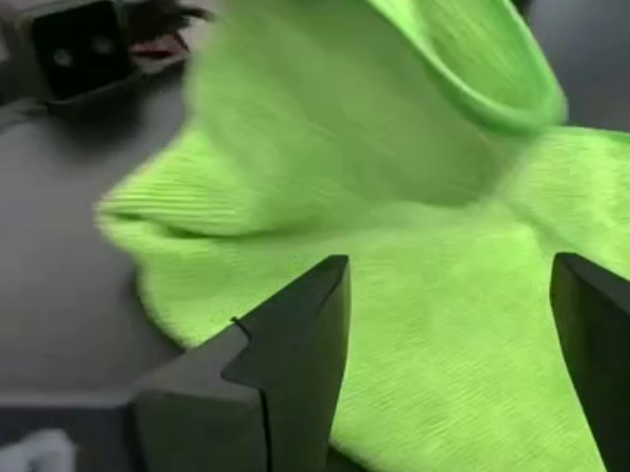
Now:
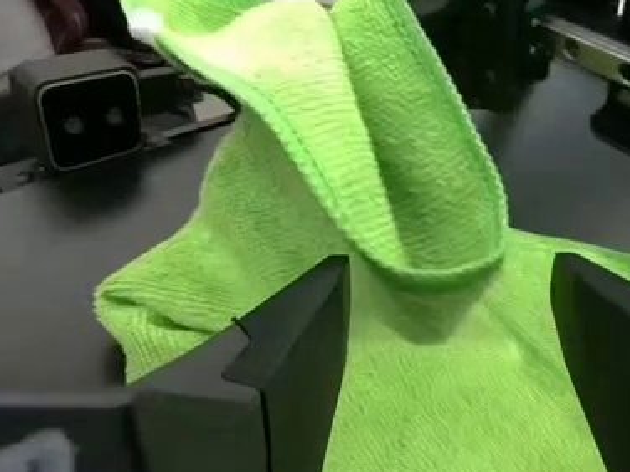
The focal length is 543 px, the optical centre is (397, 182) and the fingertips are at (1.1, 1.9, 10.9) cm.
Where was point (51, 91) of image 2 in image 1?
[37, 21]
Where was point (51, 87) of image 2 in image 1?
[37, 17]
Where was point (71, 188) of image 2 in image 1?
[69, 123]
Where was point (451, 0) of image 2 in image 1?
out of view
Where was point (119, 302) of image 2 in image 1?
[123, 217]
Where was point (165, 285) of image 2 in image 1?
[168, 197]
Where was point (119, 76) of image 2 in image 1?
[102, 1]
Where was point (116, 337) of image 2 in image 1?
[127, 253]
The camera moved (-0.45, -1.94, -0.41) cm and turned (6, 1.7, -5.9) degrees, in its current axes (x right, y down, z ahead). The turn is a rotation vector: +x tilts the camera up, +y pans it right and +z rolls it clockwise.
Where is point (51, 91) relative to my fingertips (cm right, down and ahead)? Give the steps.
Same point in image 1: (37, 21)
Lens distortion: small
Corrected for the turn = (37, 21) rotated by (-6, -1.7, 5.9) degrees = (40, 42)
Shift in y = 42 - 91 = -49 px
Pixels from centre = 42 - 182 = -140 px
Depth = (focal length * move down - pixels from centre * move ahead) / shift = (543 * (-1.94) - (-140) * (-0.41)) / (-49) = (-1053.42 - 57.4) / (-49) = -1110.82 / (-49) = 22.7 cm
Right of the camera ~ -14.6 cm
Down from the camera ~ -3.9 cm
Offset = (right, down, depth) - fingertips = (-14.6, -3.9, 22.7) - (1.1, 1.9, 10.9) = (-15.7, -5.8, 11.8) cm
If I closed now, would that point be between the fingertips? no
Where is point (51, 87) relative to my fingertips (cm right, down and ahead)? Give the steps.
Same point in image 1: (37, 17)
Lens distortion: small
Corrected for the turn = (37, 17) rotated by (-6, -1.7, 5.9) degrees = (40, 39)
Shift in y = 39 - 87 = -48 px
Pixels from centre = 39 - 182 = -143 px
Depth = (focal length * move down - pixels from centre * move ahead) / shift = (543 * (-1.94) - (-143) * (-0.41)) / (-48) = (-1053.42 - 58.63) / (-48) = -1112.05 / (-48) = 23.2 cm
Right of the camera ~ -15.0 cm
Down from the camera ~ -4.1 cm
Offset = (right, down, depth) - fingertips = (-15.0, -4.1, 23.2) - (1.1, 1.9, 10.9) = (-16.1, -6.0, 12.3) cm
If I closed now, would that point be between the fingertips? no
